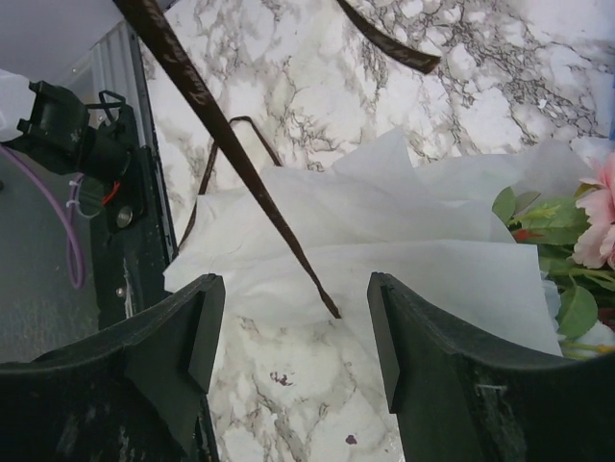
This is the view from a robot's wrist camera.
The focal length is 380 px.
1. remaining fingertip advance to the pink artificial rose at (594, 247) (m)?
About 0.058 metres, forward only.
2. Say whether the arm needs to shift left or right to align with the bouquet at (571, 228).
Right, as far as I can tell.
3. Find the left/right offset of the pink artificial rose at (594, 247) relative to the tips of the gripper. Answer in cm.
Looks like 17.9 centimetres to the right.
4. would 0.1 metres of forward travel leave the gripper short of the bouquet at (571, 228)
nope
